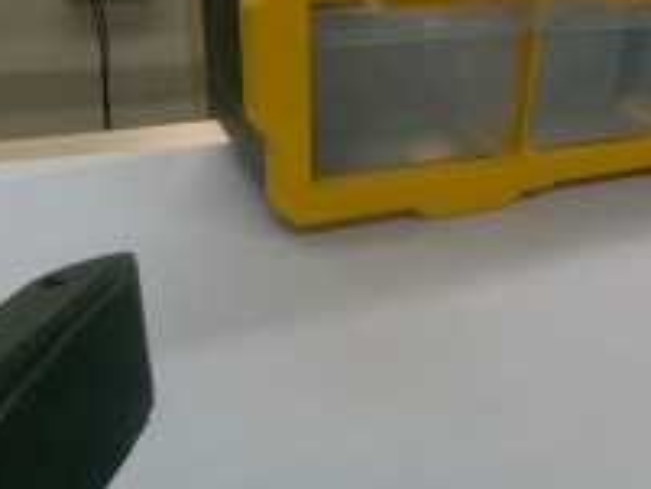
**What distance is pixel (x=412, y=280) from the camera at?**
30.5 cm

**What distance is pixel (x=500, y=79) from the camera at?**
34.6 cm

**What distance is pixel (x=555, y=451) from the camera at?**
21.5 cm

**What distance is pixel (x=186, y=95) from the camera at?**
179.3 cm

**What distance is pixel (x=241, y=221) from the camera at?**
35.0 cm

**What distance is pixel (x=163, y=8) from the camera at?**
168.0 cm

